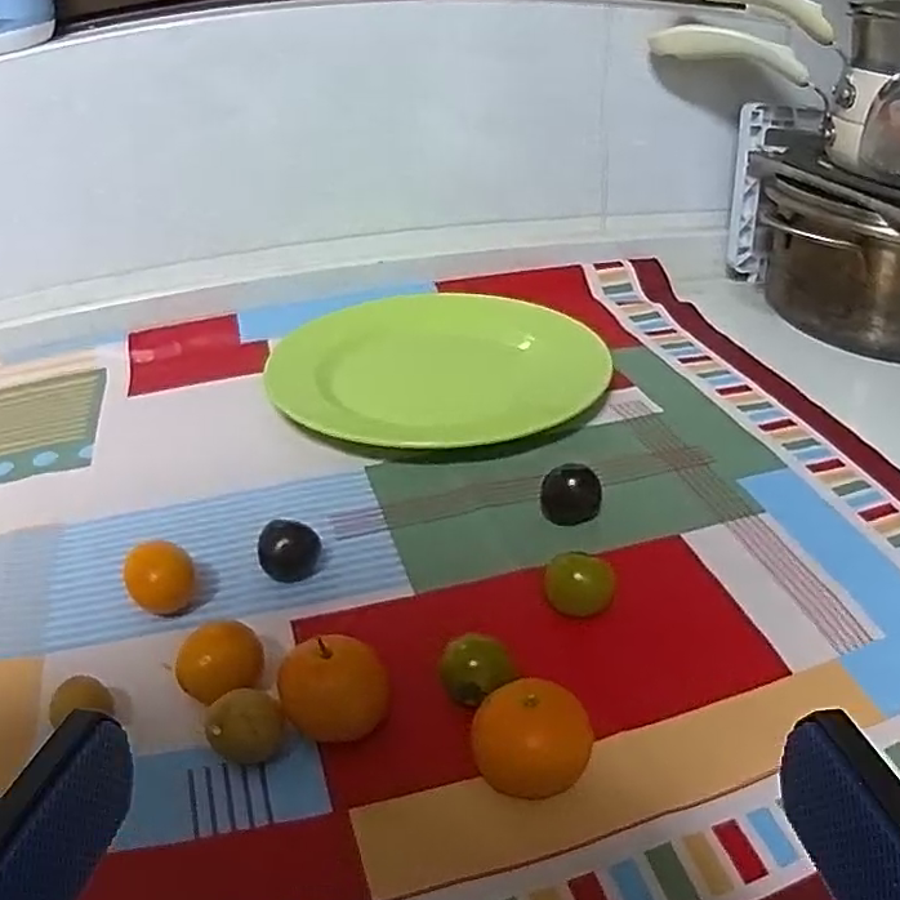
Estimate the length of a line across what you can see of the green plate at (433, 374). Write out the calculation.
Physical span ≈ 21.5 cm
Opposite edges: (264, 371), (610, 371)
Apparent span = 610 - 264 = 346 px
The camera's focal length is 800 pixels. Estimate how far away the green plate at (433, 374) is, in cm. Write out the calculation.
Distance from the camera = focal length * physical span / apparent span = 800 * 21.5 / 346 = 49.7 cm
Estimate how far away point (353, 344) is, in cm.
54.1
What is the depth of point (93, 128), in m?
0.488
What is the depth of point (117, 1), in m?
0.494
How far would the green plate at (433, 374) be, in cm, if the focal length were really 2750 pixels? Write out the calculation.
Distance from the camera = focal length * physical span / apparent span = 2750 * 21.5 / 346 = 170.9 cm
